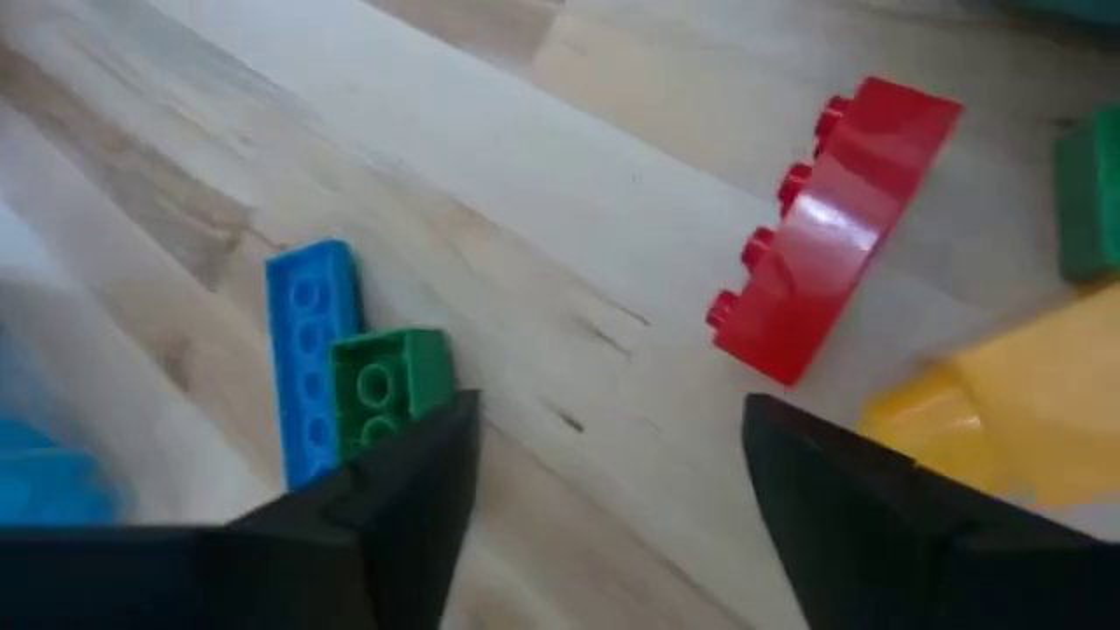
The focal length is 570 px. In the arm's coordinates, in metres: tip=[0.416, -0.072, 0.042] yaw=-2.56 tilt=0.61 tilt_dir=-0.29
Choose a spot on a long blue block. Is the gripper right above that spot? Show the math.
Long blue block: pixel (308, 273)
Going straight down, the gripper lands at: (678, 400)
Error right in the image: about -0.126 m
Error up in the image: about 0.042 m
Image right, in the arm's axes = (cos(yaw), sin(yaw)) = (cos(-2.56), sin(-2.56)) = (-0.836, -0.549)
Image up, in the arm's axes = (-sin(yaw), cos(yaw)) = (0.549, -0.836)
Move = error right * image right + error up * image up = -0.126 * (-0.836, -0.549) + 0.042 * (0.549, -0.836) = (0.128, 0.034) m
Target = tip + move = (0.416, -0.072) + (0.128, 0.034) = (0.544, -0.038) m
Distance to move = sqrt(0.128^2 + 0.034^2) = 0.132 m
Lined up (within 0.02 m)? 0.132 >= 0.02, so no
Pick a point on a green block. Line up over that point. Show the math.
Green block: pixel (391, 366)
Going straight down, the gripper lands at: (678, 400)
Error right in the image: about -0.081 m
Error up in the image: about 0.009 m
Image right, in the arm's axes = (cos(yaw), sin(yaw)) = (cos(-2.56), sin(-2.56)) = (-0.836, -0.549)
Image up, in the arm's axes = (-sin(yaw), cos(yaw)) = (0.549, -0.836)
Move = error right * image right + error up * image up = -0.081 * (-0.836, -0.549) + 0.009 * (0.549, -0.836) = (0.073, 0.037) m
Target = tip + move = (0.416, -0.072) + (0.073, 0.037) = (0.489, -0.035) m
Distance to move = sqrt(0.073^2 + 0.037^2) = 0.082 m
Already lined up (within 0.02 m)? 0.082 >= 0.02, so no
